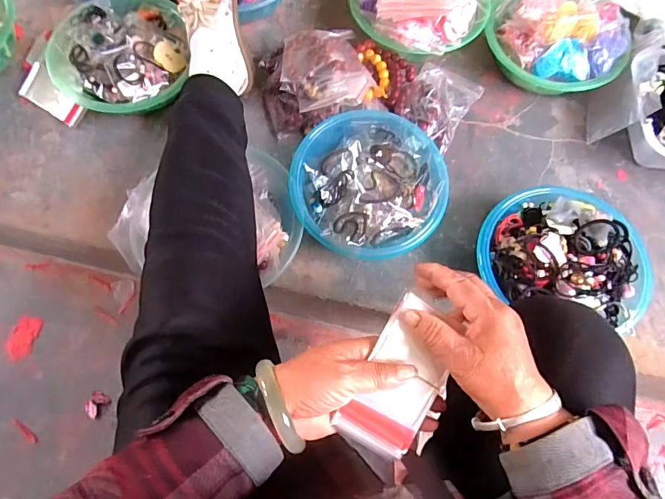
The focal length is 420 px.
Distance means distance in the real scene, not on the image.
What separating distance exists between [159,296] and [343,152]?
33.4 centimetres

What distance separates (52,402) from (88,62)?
57.8 cm

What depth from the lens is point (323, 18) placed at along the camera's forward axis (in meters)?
0.809

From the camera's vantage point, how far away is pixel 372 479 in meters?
0.343

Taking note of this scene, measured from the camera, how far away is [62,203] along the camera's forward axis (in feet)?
2.215

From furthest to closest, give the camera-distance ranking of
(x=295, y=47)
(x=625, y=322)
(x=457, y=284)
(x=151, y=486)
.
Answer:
1. (x=295, y=47)
2. (x=625, y=322)
3. (x=457, y=284)
4. (x=151, y=486)

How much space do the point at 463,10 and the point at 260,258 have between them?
51.9cm

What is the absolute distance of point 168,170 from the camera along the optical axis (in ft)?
1.774

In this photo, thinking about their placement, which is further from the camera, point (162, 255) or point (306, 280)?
point (306, 280)

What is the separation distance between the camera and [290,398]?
31.4 cm

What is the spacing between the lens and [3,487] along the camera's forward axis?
710mm

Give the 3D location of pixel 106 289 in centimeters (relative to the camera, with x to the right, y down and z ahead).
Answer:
(-43.3, 7.7, 81.0)

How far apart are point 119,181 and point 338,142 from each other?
0.361 metres

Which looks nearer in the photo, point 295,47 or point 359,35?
point 295,47

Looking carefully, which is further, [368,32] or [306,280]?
[368,32]

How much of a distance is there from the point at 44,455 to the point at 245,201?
58.9cm

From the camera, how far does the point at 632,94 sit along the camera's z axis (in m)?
0.684

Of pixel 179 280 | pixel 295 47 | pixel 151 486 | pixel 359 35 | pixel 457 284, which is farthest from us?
pixel 359 35

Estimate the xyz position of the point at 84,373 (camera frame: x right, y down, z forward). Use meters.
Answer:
(-0.438, 0.220, 0.748)

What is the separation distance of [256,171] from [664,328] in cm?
64.5

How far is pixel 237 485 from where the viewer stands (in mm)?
300

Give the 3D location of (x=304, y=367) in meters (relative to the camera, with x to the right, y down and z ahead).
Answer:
(-0.021, 0.091, 0.326)

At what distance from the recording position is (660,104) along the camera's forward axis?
2.070ft
